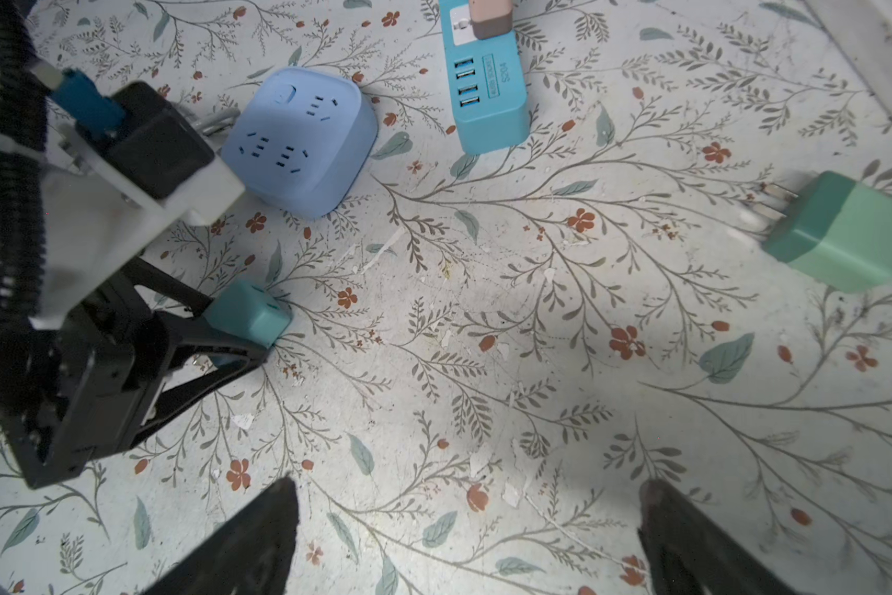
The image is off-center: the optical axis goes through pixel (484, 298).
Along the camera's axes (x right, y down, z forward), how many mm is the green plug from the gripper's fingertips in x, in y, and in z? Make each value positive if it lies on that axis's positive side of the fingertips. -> [181, -79, 73]
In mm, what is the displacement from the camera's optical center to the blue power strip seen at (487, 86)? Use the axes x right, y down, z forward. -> [11, -128, 229]
